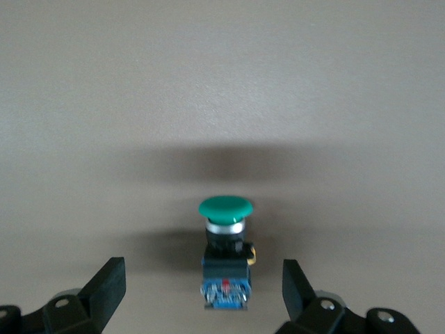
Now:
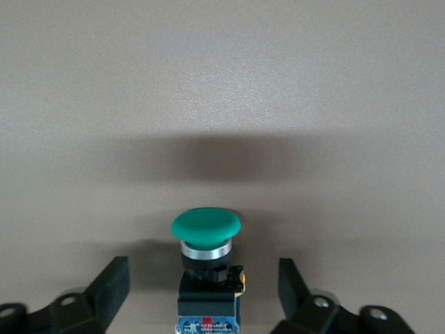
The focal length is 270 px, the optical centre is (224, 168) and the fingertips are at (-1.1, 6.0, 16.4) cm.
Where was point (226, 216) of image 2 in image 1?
[241, 200]
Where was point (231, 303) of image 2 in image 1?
[244, 268]
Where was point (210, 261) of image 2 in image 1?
[229, 235]
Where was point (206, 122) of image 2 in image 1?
[225, 128]
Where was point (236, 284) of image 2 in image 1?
[248, 254]
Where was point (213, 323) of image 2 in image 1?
[230, 284]
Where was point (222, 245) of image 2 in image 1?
[238, 222]
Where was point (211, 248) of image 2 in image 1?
[230, 223]
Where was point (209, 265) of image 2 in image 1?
[228, 238]
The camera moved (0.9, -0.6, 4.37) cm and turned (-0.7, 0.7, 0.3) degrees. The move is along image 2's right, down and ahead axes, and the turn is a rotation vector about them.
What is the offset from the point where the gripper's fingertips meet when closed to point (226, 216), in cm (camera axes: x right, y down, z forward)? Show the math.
Same point in image 1: (241, 200)
Lens distortion: small
Corrected for the turn = (241, 200) rotated by (0.7, -0.7, -0.3) degrees = (238, 197)
Parallax in y = 197 - 216 = -19 px
Pixels from centre = 197 - 168 = 29 px
Depth = (focal length * move down - pixels from centre * move ahead) / parallax = (270 * (-0.6) - 29 * 4.37) / (-19) = (-162 - 126.73) / (-19) = -288.73 / (-19) = 15.2 cm
Right of the camera = (x - centre x) * depth / focal length = (226 - 224) * 15.2 / 270 = 0.1 cm
Down from the camera = (y - centre y) * depth / focal length = (216 - 168) * 15.2 / 270 = 2.7 cm
Offset = (right, down, depth) - fingertips = (0.1, 2.7, 15.2) - (-1.1, 6.0, 16.4) = (1.2, -3.3, -1.2) cm
Between the fingers? no
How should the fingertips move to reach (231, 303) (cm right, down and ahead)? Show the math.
Same point in image 1: (244, 268)
Lens distortion: small
Corrected for the turn = (244, 268) rotated by (0.7, -0.7, -0.3) degrees = (241, 264)
Parallax in y = 264 - 303 = -39 px
Pixels from centre = 264 - 168 = 96 px
Depth = (focal length * move down - pixels from centre * move ahead) / parallax = (270 * (-0.6) - 96 * 4.37) / (-39) = (-162 - 419.52) / (-39) = -581.52 / (-39) = 14.9 cm
Right of the camera = (x - centre x) * depth / focal length = (231 - 224) * 14.9 / 270 = 0.4 cm
Down from the camera = (y - centre y) * depth / focal length = (303 - 168) * 14.9 / 270 = 7.5 cm
Offset = (right, down, depth) - fingertips = (0.4, 7.5, 14.9) - (-1.1, 6.0, 16.4) = (1.5, 1.5, -1.5) cm
Between the fingers? maybe
